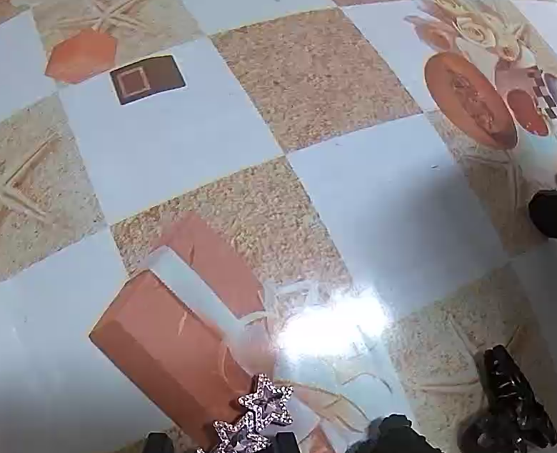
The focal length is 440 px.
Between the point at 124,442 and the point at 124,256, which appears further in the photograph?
the point at 124,256

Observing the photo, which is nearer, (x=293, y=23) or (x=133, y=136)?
(x=133, y=136)

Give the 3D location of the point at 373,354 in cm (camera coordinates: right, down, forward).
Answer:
(3.0, 3.8, 13.1)

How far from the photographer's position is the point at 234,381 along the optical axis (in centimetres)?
12.2

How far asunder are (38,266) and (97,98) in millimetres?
67

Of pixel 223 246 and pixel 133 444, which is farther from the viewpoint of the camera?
pixel 223 246

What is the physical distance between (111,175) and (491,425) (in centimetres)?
14.7

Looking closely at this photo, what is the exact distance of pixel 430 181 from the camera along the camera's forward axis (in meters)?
0.157

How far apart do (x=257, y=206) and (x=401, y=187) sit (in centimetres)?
5.2

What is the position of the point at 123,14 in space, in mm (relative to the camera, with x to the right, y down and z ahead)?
(-63, -98, 172)

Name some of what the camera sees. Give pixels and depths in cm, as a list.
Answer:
- silver star hair clip (236, 449): 11.4 cm

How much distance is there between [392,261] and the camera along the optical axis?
14.3cm

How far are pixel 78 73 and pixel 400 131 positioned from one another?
0.412 feet

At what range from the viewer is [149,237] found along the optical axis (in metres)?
0.134

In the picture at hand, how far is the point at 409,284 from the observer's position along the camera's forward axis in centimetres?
14.1

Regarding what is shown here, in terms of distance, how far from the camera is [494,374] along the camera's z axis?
12.7 cm

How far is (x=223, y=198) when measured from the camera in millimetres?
143

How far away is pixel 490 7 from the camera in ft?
0.699
